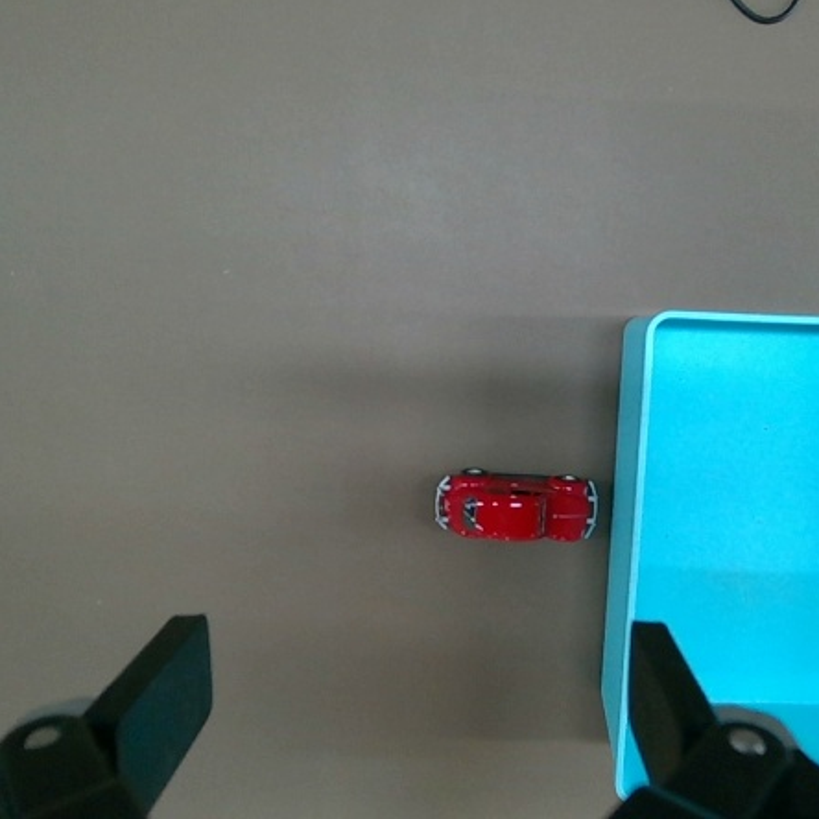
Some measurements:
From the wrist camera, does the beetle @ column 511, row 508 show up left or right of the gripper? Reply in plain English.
For the beetle @ column 511, row 508, it's right.
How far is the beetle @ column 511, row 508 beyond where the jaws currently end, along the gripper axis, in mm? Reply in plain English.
Something like 315 mm.
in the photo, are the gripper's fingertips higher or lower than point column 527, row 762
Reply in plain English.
In the photo, the gripper's fingertips appear higher than point column 527, row 762.
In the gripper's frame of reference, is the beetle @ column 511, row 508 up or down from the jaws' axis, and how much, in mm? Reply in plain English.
Move 64 mm down.
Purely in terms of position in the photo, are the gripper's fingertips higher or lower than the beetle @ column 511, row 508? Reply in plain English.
The gripper's fingertips are lower in the photo.
